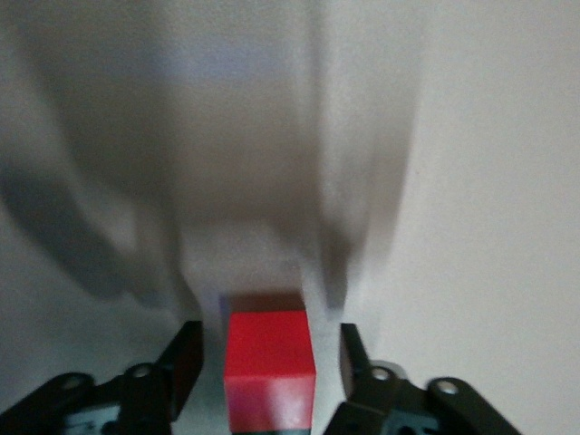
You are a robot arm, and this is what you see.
<question>Tell me the distance between the red cube at pixel (269, 367) and pixel (353, 169).</question>
<answer>8.0 centimetres</answer>
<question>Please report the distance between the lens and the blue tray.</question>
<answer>no blue tray visible</answer>
